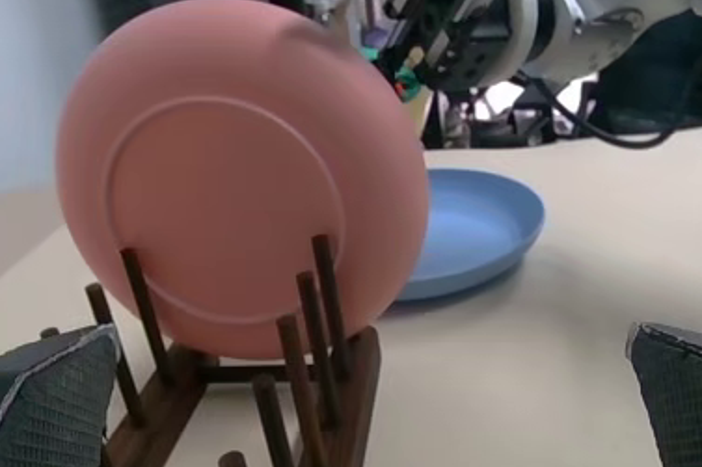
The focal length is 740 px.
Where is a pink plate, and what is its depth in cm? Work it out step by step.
Pixel: (228, 134)
Edge pixels: (89, 63), (395, 293)
Apparent size = √((395 - 89)² + (293 - 63)²) = 383 px
Physical size ≈ 17.3 cm
Distance from the camera = focal length × physical size / apparent size = 740 × 17.3 / 383 = 33.4 cm
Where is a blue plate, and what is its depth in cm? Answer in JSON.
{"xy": [485, 216], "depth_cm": 53.8}
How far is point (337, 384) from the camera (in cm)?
35.5
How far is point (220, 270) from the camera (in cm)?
35.7
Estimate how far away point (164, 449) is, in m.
0.349
